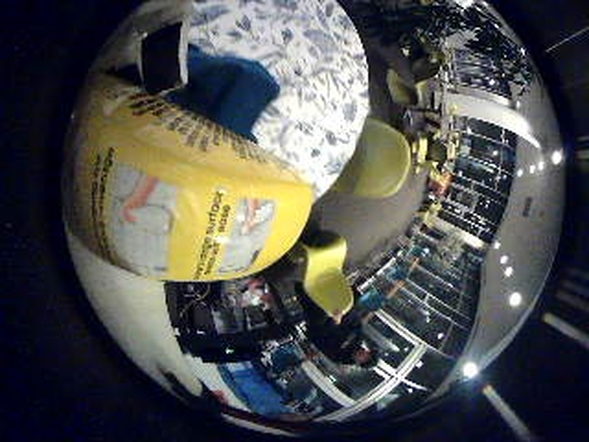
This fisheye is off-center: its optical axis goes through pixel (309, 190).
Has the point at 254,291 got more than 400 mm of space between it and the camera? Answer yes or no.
Yes
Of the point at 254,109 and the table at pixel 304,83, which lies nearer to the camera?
Pretty sure it's the point at 254,109.
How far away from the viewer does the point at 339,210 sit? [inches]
Somewhere near 72.6 in.
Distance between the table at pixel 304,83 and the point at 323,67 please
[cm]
The distance is about 9.0 cm.
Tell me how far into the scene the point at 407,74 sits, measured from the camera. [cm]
I'd say 191.6 cm.
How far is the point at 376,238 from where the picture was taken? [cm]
Roughly 279.4 cm.
